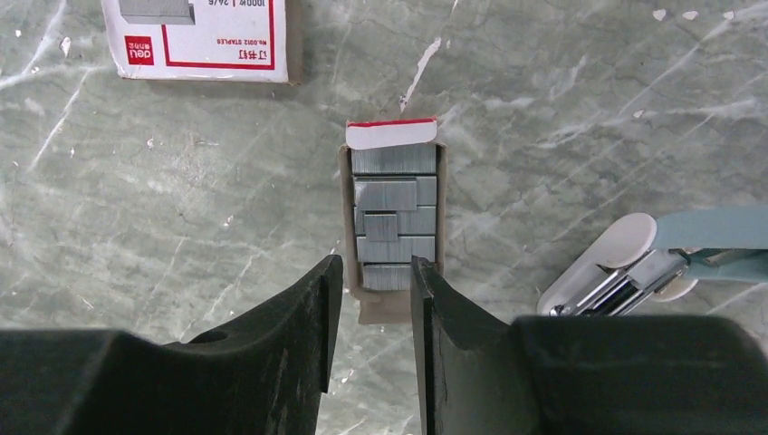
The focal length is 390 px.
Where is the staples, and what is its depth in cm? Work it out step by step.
Pixel: (395, 217)
Edges: (363, 227), (397, 227)
Size in pixels = 397 − 363 = 34 px
True size ≈ 1.5 cm
Depth = focal length × true size / size in pixels = 390 × 1.5 / 34 = 17.2 cm
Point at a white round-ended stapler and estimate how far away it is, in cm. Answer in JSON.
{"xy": [625, 240], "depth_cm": 15.5}
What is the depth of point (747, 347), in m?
0.034
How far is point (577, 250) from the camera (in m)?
0.174
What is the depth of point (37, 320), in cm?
20.9
